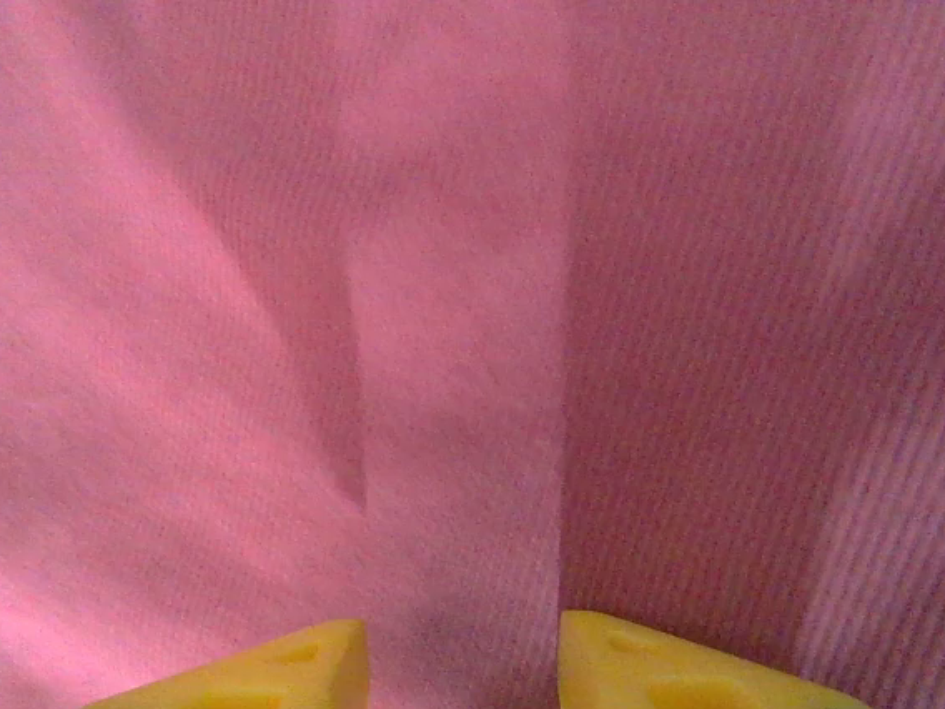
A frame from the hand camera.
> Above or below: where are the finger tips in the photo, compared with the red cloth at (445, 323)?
below
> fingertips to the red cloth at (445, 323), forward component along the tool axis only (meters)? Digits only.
0.018
